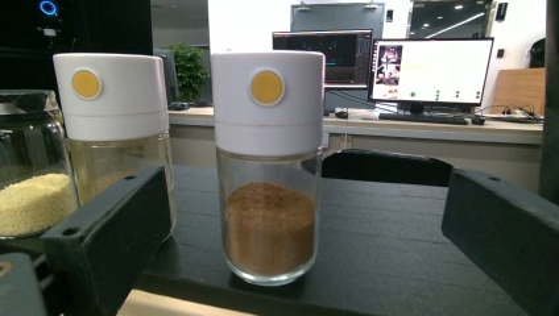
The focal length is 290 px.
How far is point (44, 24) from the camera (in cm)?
126.4
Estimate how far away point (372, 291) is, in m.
0.162
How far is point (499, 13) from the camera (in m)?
3.615
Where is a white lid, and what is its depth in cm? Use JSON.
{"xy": [111, 83], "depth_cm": 15.4}
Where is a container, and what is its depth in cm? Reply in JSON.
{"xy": [266, 83], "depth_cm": 12.5}
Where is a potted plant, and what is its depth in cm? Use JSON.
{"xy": [193, 74], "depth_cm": 431.4}
